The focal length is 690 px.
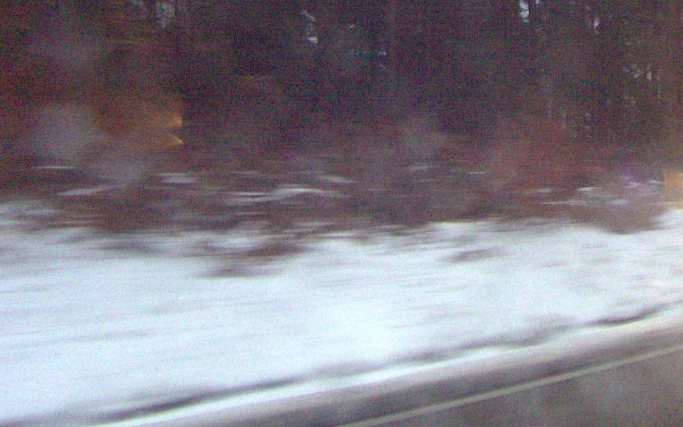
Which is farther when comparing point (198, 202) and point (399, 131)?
point (399, 131)

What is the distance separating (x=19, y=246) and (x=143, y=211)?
161 cm

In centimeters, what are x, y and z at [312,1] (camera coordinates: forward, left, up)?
(2198, 92, 657)

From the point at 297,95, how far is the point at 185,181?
11419mm

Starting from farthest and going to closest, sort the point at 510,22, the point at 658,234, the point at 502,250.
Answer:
the point at 510,22
the point at 658,234
the point at 502,250

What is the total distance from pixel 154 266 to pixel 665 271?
21.3 ft

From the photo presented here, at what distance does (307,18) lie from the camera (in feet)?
73.5

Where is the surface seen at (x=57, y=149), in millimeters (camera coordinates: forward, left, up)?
(14073, 5387, 1215)

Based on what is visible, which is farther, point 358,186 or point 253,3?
point 253,3

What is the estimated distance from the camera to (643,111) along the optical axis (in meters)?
21.0

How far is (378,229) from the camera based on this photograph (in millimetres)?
11734

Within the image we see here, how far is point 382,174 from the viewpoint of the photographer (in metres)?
13.1

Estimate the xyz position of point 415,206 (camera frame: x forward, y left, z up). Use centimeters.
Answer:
(1257, -136, 12)

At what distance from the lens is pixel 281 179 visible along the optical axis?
41.0ft

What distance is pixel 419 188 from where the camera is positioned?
41.1ft

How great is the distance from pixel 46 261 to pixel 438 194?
6.92 meters

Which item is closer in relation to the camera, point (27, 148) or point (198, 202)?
point (198, 202)

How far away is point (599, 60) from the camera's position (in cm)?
2102

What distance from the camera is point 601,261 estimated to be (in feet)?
28.6

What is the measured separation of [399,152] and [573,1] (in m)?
12.1

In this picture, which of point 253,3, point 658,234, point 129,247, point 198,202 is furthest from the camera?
point 253,3

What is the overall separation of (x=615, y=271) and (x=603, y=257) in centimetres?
35

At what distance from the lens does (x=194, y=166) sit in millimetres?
13165
